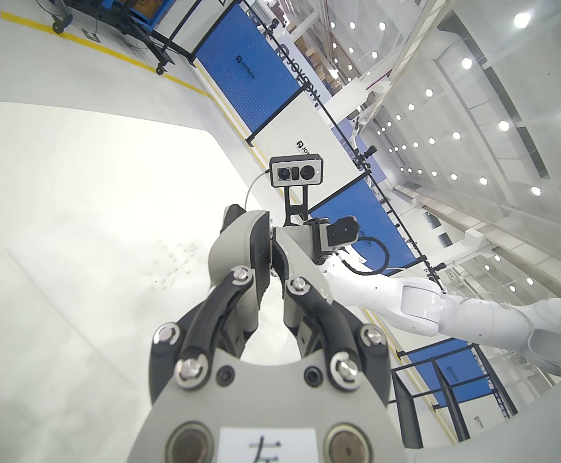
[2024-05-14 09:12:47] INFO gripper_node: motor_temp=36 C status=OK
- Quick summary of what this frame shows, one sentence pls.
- A wrist-camera view of a grey gripper over a bare white surface, with another camera-equipped gripper on a white robot arm facing it, in a large bright hall with blue and white panels.
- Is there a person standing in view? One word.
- No
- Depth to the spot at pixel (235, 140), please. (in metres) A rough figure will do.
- 2.7 m.
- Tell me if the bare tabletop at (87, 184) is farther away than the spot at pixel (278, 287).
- No.
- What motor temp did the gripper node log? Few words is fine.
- 36 C
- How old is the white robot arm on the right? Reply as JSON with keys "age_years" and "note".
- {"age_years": null, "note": "can't tell the arm's age from a photo"}
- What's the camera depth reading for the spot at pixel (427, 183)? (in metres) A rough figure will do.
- 6.6 m.
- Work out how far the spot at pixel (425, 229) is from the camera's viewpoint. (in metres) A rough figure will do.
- 5.8 m.
